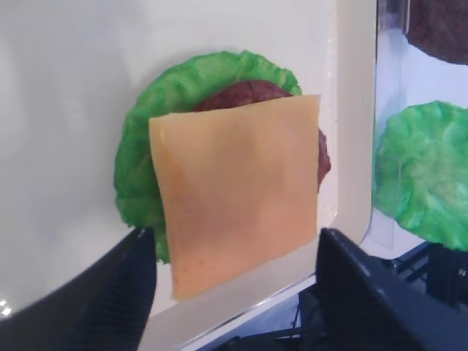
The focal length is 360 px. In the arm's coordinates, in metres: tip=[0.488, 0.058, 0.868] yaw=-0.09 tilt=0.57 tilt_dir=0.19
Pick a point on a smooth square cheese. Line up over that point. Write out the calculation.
Smooth square cheese: pixel (238, 190)
Spot straight below the gripper: (193, 210)
Offset right in the image ≈ 0.022 m
Offset up in the image ≈ 0.006 m
Image right, in the arm's axes = (cos(yaw), sin(yaw)) = (cos(-0.09), sin(-0.09)) = (0.996, -0.090)
Image up, in the arm's axes = (-sin(yaw), cos(yaw)) = (0.090, 0.996)
Move = offset right × image right + offset up × image up = 0.022 × (0.996, -0.090) + 0.006 × (0.090, 0.996) = (0.022, 0.004) m
Goal = tip + move = (0.488, 0.058) + (0.022, 0.004) = (0.510, 0.062) m
Distance to move = √(0.022² + 0.004²) = 0.022 m
Lined up before moving (within 0.02 m)? 0.022 ≥ 0.02, so no
